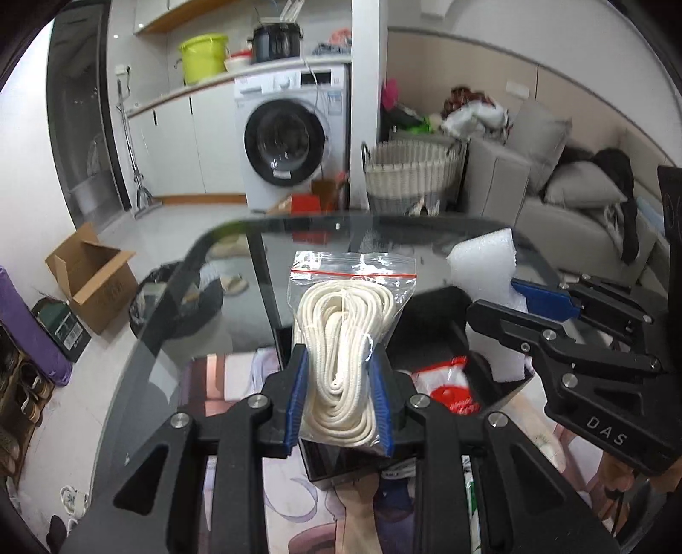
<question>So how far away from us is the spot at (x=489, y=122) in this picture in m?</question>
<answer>1.034 meters.</answer>
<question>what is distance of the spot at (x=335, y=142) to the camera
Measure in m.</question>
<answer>1.138 meters.</answer>
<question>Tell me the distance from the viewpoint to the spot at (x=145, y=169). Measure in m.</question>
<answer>1.537 meters.</answer>
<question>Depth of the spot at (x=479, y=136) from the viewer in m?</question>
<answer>1.099 meters.</answer>
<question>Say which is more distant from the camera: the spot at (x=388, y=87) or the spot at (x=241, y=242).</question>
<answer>The spot at (x=388, y=87).</answer>
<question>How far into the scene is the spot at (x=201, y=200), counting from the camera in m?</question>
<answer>1.641 meters.</answer>
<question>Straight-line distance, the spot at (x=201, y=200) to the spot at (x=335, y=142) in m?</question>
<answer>1.104 meters.</answer>
